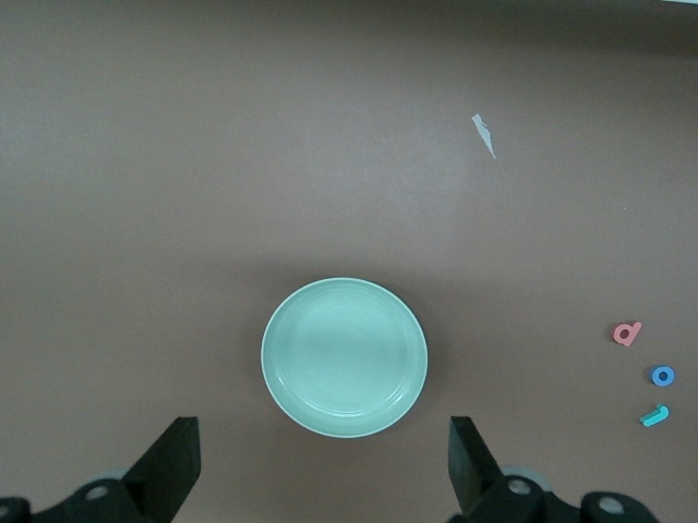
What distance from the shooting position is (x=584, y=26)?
0.461m

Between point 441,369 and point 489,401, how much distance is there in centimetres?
7.2

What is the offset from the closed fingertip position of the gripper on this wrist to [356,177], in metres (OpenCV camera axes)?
(0.015, -0.167, 0.333)

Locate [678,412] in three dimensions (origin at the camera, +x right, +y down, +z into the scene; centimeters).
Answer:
(39.5, 17.8, 50.8)

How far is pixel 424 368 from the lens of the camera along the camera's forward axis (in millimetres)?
494

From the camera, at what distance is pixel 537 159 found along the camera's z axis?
482 millimetres

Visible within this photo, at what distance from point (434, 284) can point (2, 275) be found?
1.803ft

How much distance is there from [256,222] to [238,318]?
12.2 cm

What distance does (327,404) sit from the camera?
526 millimetres

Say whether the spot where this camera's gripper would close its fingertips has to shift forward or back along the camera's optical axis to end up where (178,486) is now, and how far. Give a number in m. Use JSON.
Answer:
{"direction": "back", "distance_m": 0.032}

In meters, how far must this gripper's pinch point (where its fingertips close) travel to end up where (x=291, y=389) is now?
0.377

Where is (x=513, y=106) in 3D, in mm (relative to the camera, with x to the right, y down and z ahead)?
(182, -181, 476)

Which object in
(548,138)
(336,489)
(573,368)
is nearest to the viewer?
(548,138)

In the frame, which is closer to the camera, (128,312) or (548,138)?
(548,138)

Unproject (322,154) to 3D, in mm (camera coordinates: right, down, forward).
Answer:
(-35, -131, 496)

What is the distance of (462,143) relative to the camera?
0.485 metres

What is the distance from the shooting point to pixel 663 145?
47.1cm

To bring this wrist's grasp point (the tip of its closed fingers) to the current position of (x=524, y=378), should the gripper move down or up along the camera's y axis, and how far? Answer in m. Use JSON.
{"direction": "down", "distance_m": 0.076}

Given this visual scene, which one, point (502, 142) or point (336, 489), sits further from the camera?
point (336, 489)

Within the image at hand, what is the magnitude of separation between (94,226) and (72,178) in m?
0.064

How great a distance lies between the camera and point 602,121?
0.472 m

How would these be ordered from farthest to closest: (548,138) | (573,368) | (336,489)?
1. (336,489)
2. (573,368)
3. (548,138)

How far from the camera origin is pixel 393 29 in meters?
0.473

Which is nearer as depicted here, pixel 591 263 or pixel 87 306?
pixel 591 263

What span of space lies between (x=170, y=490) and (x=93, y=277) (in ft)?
1.616

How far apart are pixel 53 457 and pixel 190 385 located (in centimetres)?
22.2

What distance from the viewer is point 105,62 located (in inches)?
19.58
